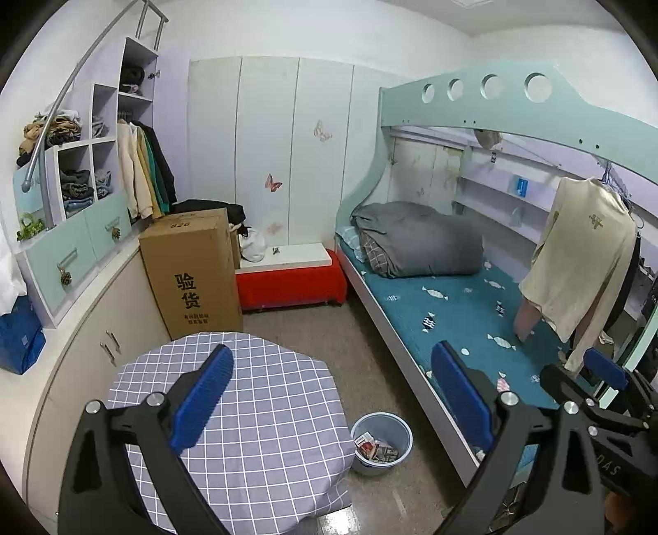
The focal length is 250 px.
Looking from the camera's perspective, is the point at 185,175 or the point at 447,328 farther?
the point at 185,175

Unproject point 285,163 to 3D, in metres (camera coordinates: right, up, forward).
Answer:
(-0.322, 0.798, 1.655)

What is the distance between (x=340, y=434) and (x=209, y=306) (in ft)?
3.546

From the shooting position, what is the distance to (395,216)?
1754 millimetres

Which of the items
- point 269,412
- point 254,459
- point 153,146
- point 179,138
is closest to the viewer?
point 254,459

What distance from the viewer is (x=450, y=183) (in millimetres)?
2037

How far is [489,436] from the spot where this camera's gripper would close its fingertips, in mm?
91

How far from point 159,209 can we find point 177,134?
59.0 centimetres

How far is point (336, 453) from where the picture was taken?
1.297 feet

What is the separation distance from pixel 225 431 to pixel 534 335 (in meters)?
1.502

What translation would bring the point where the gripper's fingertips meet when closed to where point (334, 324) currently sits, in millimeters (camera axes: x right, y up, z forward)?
(30, -316, 1644)

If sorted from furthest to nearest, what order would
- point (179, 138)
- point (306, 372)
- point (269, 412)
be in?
point (179, 138) → point (306, 372) → point (269, 412)

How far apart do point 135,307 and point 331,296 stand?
1331mm

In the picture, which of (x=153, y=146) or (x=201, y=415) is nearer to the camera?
(x=201, y=415)

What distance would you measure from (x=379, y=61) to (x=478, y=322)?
6.334 feet

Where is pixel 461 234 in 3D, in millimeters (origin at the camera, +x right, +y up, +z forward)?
(878, 273, 1523)

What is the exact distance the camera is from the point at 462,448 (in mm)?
635

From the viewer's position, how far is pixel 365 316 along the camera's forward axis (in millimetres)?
1869

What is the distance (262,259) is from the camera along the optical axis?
1737 mm

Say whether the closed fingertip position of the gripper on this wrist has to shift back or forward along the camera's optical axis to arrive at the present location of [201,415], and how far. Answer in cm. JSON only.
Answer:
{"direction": "back", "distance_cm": 4.7}

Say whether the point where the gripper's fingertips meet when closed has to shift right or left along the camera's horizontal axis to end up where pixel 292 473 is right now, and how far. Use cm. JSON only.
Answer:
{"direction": "left", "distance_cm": 7.0}

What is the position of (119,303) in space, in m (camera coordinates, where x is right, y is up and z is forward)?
(-0.903, -0.122, 0.797)

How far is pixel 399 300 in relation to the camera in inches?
52.65

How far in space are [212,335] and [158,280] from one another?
2.408 feet

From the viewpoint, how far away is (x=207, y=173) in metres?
1.530

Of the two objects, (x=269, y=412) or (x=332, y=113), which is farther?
(x=332, y=113)

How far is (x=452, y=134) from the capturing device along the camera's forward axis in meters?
1.763
